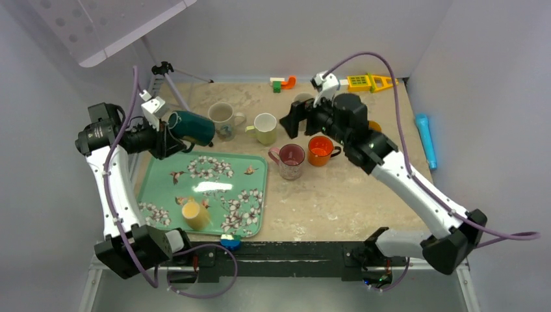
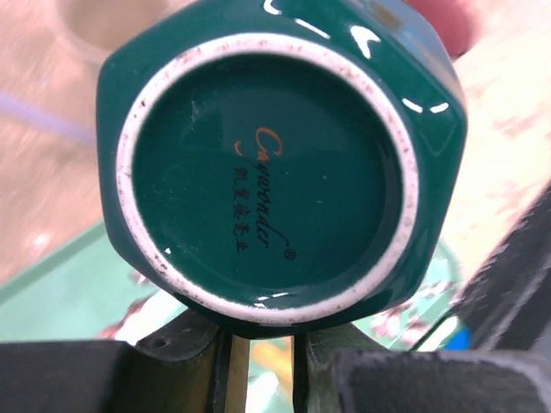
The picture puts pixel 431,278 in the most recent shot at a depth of 43 cm.
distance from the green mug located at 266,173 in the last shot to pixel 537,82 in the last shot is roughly 63 cm
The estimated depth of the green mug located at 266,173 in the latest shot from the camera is 7 cm.
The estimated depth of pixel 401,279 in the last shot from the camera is 7 cm.
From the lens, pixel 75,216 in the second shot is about 38 cm away.
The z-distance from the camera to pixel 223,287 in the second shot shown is 7 cm.
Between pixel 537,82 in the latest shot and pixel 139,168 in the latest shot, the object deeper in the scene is pixel 537,82 in the latest shot.
